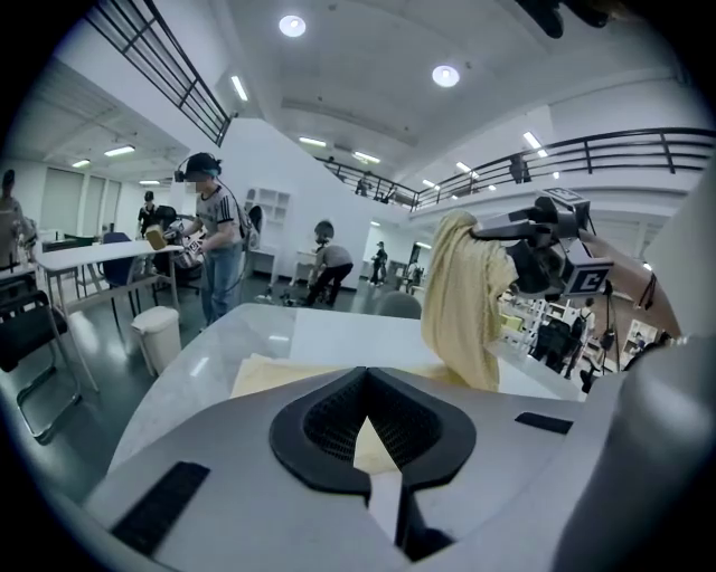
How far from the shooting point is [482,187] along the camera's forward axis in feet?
9.90

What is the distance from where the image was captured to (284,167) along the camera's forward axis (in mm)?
3028

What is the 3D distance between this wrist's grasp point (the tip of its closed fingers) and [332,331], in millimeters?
412

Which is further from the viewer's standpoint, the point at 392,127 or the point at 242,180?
the point at 392,127

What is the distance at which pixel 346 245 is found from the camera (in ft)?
12.87

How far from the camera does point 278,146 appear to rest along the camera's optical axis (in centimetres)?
286.7

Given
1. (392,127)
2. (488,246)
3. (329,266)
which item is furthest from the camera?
(392,127)

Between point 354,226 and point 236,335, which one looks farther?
point 354,226

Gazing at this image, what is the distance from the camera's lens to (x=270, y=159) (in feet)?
9.46

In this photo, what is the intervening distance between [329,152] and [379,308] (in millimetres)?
8475

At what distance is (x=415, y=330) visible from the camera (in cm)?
65.2

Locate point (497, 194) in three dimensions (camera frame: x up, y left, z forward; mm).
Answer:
(1629, -2410, 2382)

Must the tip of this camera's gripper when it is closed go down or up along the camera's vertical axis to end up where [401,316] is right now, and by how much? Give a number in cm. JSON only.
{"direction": "down", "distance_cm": 14.3}

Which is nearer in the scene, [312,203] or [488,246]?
[488,246]

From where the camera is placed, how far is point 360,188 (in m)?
5.41

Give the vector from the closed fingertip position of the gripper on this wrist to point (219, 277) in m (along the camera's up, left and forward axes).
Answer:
(0.109, 1.173, 1.015)

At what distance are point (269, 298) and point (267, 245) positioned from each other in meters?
1.51

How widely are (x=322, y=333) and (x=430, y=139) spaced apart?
7.24 metres

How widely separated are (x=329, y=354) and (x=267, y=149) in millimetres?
4451

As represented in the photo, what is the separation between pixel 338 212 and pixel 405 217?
291.0 centimetres

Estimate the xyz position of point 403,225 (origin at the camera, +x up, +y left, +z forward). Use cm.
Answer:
(210.6, -138.4, 571.0)

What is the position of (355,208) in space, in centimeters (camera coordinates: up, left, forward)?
(181.7, 21.1, 381.3)

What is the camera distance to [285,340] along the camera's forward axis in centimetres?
39.0

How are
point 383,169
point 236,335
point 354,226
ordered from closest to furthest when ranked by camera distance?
1. point 236,335
2. point 354,226
3. point 383,169

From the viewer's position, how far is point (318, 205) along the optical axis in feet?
11.45

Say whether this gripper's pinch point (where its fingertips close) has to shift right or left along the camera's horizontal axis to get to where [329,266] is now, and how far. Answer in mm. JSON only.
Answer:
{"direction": "left", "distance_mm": 544}

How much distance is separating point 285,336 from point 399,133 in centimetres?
752.7
